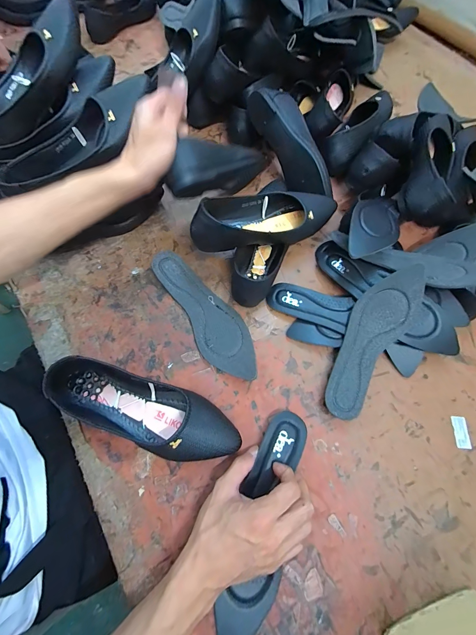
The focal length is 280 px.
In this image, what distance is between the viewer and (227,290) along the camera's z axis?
1.511 feet

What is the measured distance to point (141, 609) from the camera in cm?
30.0

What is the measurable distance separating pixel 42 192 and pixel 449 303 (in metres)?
0.571

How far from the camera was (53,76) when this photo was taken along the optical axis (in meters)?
0.373

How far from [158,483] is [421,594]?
1.089ft

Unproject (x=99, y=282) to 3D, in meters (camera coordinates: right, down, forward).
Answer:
(-0.225, -0.061, 0.453)

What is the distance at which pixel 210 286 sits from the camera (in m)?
0.457

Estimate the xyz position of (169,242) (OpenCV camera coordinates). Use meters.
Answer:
(-0.121, -0.135, 0.485)

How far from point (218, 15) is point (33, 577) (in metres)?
0.872

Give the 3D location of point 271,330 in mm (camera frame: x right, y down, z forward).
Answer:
(52, 18, 439)

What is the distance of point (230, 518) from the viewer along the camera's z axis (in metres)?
0.306

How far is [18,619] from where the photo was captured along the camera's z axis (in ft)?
1.206

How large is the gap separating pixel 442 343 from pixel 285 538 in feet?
1.086

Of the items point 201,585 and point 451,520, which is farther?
point 451,520

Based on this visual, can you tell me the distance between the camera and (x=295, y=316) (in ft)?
1.447

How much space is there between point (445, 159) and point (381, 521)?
60.8 cm

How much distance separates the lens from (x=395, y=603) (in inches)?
13.29

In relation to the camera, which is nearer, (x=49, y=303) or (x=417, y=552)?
(x=417, y=552)

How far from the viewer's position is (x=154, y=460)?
1.229ft

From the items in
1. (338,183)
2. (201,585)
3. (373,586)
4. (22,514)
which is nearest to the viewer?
(201,585)

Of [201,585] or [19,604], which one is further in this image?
[19,604]

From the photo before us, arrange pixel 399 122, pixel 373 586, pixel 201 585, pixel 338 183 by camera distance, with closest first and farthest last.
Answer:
pixel 201 585 → pixel 373 586 → pixel 399 122 → pixel 338 183

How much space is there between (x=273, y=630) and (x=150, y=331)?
376 mm
